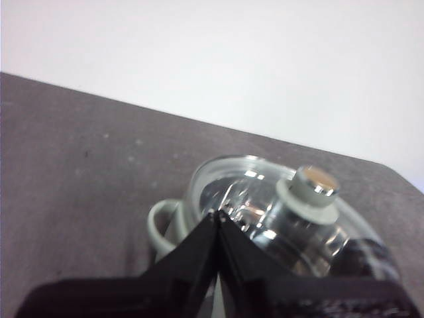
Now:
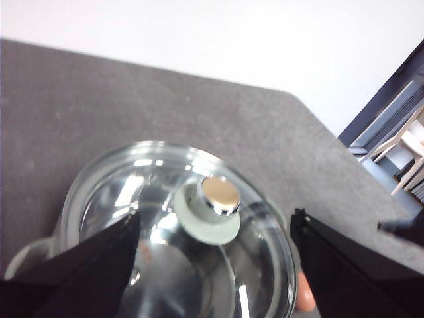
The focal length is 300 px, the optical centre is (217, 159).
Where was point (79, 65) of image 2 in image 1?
[192, 126]
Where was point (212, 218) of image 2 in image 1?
[313, 197]
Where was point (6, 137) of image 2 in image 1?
[139, 164]
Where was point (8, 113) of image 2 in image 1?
[142, 150]
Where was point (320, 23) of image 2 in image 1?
[411, 96]
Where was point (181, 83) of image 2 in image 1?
[273, 146]
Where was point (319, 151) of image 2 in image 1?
out of view
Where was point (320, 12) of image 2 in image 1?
[410, 86]
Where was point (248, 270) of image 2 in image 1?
hidden
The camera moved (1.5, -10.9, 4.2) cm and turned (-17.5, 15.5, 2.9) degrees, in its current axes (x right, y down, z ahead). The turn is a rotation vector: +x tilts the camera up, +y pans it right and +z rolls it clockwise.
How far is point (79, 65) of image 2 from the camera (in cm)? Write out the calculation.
Same point in image 1: (192, 126)
Lens distortion: small
With the camera's turn undone = (192, 126) rotated by (17.5, -15.5, -2.9) degrees = (95, 24)
Disparity in y = 24 - 65 = -41 px
Pixels from centre = 24 - 159 = -135 px
Depth = (focal length × move down - pixels from centre × move ahead) / disparity = (300 × (-10.9) - (-135) × 4.2) / (-41) = (-3270 - (-567)) / (-41) = -2703 / (-41) = 65.9 cm
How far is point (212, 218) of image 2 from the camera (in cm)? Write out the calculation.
Same point in image 1: (313, 197)
Lens distortion: small
With the camera's turn undone = (313, 197) rotated by (17.5, -15.5, -2.9) degrees = (228, 102)
Disparity in y = 102 - 218 = -116 px
Pixels from centre = 102 - 159 = -57 px
Depth = (focal length × move down - pixels from centre × move ahead) / disparity = (300 × (-10.9) - (-57) × 4.2) / (-116) = (-3270 - (-239.4)) / (-116) = -3030.6 / (-116) = 26.1 cm
